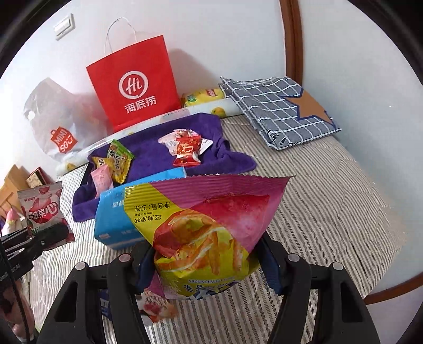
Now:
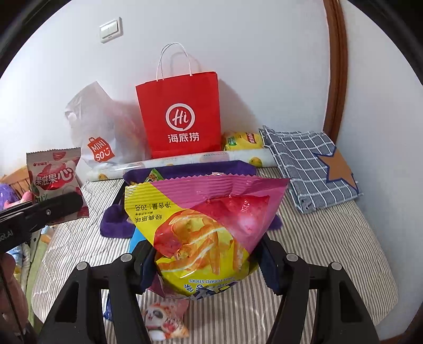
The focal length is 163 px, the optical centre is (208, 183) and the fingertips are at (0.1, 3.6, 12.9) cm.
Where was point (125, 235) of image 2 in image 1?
[95, 213]
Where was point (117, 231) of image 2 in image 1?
[86, 211]
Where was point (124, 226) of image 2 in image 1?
[90, 204]
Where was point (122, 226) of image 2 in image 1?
[88, 204]
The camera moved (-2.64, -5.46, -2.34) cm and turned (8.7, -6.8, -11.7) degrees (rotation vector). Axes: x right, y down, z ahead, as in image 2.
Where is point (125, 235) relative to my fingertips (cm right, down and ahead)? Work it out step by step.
In image 1: (95, 213)
Lens distortion: too large to triangulate
Depth ≈ 30.1 cm
Right of the camera ≈ -17.5 cm
Down from the camera ≈ 10.8 cm
From the fingertips = (right, down, depth) − fingertips = (-17.5, 10.8, 30.1) − (0.1, 3.6, 12.9) = (-17.6, 7.2, 17.2) cm
If I closed now, would that point be between the fingertips? no
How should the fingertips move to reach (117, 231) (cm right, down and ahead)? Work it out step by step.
In image 1: (86, 211)
Lens distortion: too large to triangulate
Depth ≈ 29.6 cm
Right of the camera ≈ -19.3 cm
Down from the camera ≈ 10.0 cm
From the fingertips = (right, down, depth) − fingertips = (-19.3, 10.0, 29.6) − (0.1, 3.6, 12.9) = (-19.4, 6.4, 16.7) cm
If I closed now, would that point be between the fingertips? no
